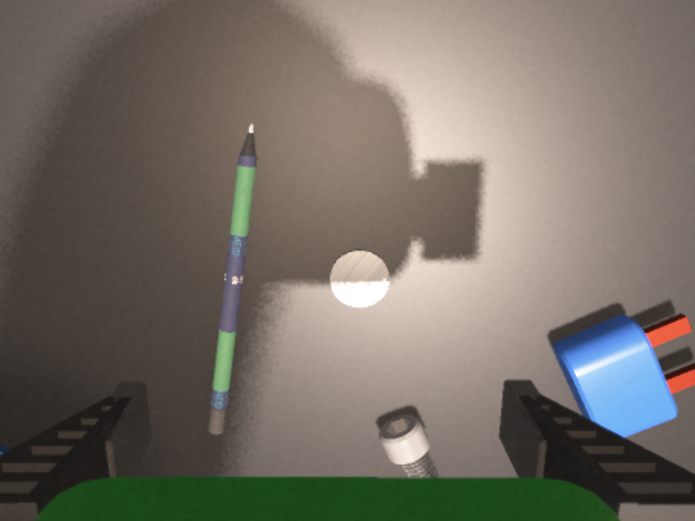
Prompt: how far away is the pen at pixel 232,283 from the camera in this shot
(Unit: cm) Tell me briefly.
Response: Estimated at 23.9 centimeters.

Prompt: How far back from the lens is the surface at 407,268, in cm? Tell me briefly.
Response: That's 24.5 centimeters.

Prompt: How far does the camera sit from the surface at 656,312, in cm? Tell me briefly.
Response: I'd estimate 25.0 centimeters.

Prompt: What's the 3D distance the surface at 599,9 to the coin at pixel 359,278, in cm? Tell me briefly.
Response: About 12.9 centimeters apart.

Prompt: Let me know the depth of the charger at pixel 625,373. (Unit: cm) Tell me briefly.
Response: About 23.4 centimeters from the camera.

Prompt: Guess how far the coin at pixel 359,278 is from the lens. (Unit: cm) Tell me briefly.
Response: Roughly 24.4 centimeters from the viewpoint.

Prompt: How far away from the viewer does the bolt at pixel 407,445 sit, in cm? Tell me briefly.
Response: Looks like 24.6 centimeters.

